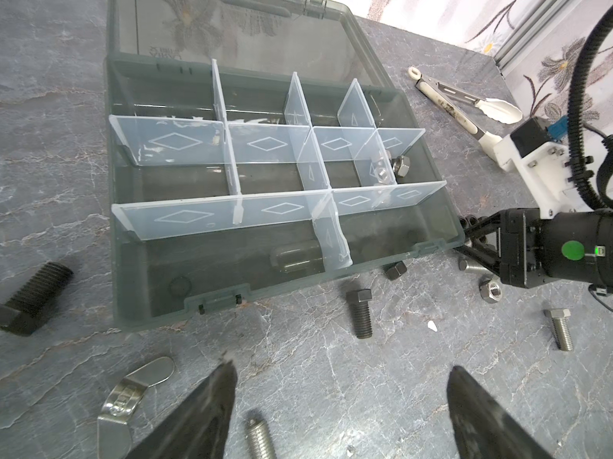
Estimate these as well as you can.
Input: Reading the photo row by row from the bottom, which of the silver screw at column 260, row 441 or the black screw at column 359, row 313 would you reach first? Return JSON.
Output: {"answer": "the silver screw"}
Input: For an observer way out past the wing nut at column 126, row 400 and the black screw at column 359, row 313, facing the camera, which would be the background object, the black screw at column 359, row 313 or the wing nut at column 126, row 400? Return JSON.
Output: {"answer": "the wing nut"}
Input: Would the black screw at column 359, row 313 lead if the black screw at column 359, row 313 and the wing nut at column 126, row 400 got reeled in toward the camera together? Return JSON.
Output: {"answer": "no"}
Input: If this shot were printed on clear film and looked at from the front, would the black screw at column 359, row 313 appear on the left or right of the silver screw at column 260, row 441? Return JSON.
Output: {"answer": "right"}
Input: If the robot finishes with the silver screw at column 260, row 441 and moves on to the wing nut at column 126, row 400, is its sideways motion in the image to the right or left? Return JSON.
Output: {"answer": "left"}
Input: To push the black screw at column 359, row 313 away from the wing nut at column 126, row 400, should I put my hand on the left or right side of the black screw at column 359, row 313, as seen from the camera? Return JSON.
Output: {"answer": "left"}
